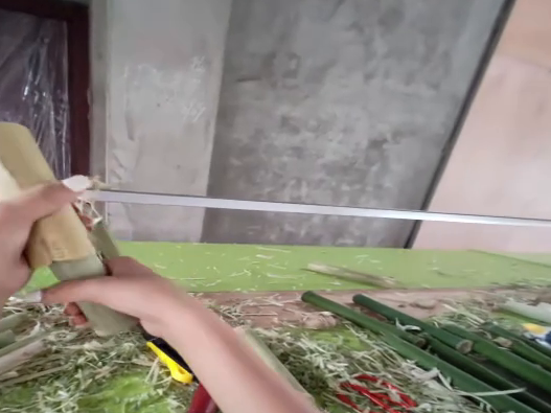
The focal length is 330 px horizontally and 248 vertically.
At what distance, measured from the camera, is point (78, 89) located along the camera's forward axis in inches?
72.20

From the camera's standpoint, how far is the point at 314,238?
2957 mm

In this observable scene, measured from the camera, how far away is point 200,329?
19.6 centimetres

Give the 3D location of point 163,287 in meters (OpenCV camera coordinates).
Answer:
(-0.076, 0.072, 0.212)

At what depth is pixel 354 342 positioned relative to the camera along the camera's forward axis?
21.46 inches

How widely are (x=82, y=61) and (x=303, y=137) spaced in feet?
4.753

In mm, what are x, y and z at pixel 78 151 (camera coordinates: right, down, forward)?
(-1058, -404, 1769)

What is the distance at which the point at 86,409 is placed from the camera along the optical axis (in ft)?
0.853

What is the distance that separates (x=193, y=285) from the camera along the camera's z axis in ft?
2.431

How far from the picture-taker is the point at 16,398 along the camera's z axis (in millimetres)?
253

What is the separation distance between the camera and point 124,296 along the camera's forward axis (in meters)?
0.200

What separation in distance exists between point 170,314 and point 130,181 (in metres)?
1.528

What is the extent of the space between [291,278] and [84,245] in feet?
2.583

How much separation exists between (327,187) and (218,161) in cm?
101.1

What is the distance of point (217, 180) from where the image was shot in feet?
7.523

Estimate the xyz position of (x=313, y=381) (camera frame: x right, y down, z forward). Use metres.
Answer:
(0.054, 0.293, 0.386)
